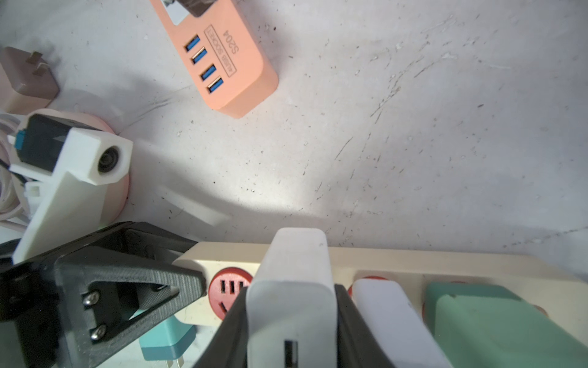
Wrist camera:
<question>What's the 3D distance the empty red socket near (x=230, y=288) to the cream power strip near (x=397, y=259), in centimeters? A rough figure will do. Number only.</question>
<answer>11</answer>
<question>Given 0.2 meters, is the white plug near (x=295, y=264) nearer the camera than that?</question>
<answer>Yep</answer>
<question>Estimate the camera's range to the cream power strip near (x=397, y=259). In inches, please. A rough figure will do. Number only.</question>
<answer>5</answer>
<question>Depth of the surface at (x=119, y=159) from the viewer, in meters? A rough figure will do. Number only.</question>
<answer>0.15</answer>
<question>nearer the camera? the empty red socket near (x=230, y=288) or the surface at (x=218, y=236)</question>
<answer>empty red socket near (x=230, y=288)</answer>
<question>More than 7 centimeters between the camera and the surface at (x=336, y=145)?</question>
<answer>Yep</answer>
